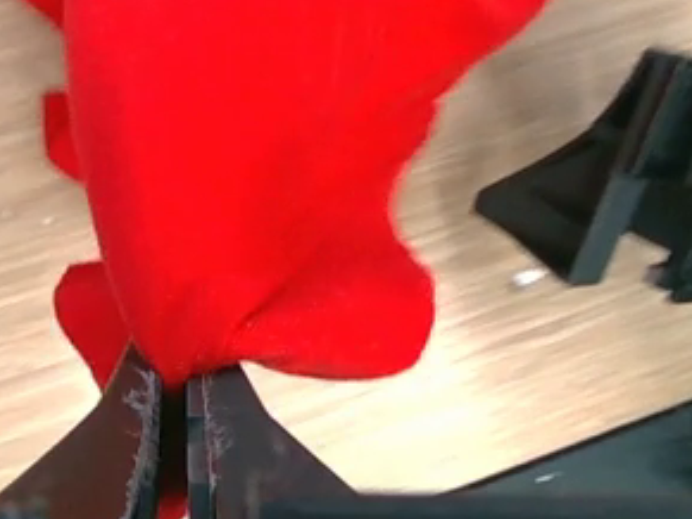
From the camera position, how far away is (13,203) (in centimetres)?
43.2

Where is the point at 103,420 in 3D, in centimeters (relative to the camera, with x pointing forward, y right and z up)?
(10.4, -2.8, -1.8)

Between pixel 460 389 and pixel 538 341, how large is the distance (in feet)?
0.17

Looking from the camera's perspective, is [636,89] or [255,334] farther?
[636,89]

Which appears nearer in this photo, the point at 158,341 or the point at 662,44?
the point at 158,341

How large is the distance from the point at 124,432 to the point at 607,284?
46.2 centimetres

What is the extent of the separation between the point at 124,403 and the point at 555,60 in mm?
449

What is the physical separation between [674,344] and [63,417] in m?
0.33

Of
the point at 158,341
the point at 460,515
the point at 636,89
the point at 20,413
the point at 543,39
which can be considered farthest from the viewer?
the point at 543,39

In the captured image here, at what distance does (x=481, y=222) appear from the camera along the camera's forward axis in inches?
19.99

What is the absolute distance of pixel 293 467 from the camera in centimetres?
9.3

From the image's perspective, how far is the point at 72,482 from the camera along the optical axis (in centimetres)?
8.5

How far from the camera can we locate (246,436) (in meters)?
0.10

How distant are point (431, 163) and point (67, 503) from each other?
43.0 centimetres

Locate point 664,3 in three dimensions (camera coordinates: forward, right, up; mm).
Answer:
(540, 173, 141)

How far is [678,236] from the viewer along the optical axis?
1.324 ft

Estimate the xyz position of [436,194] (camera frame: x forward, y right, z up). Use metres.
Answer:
(0.500, 0.046, 0.034)

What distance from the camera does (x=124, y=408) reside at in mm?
108

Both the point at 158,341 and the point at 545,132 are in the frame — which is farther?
the point at 545,132

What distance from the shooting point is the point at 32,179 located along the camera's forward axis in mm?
435

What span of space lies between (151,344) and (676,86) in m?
0.29

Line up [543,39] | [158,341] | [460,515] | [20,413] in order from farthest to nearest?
1. [543,39]
2. [20,413]
3. [158,341]
4. [460,515]

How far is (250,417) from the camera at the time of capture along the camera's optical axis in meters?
0.11
